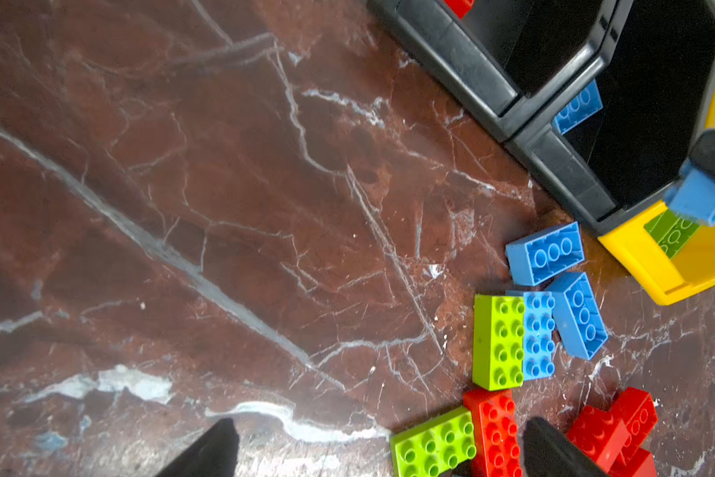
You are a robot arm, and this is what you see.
Pulling the small red plastic brick at (x=496, y=468) toward the side edge of the photo it's closest to: right or left?

Right.

If a sheet were pulled sideways across the picture so it covered the small red plastic brick at (x=496, y=468) before the green lego at (x=669, y=230), which side would it come from, left or right?

Left.

Is it untrue that the green lego at (x=669, y=230) is not right of the lime green brick at (x=428, y=449)?

Yes.

In a Cartesian frame with y pointing up over the image, would subtracting the y of the green lego at (x=669, y=230) from the y of the small red plastic brick at (x=496, y=468) give a positive or negative number?

Negative.

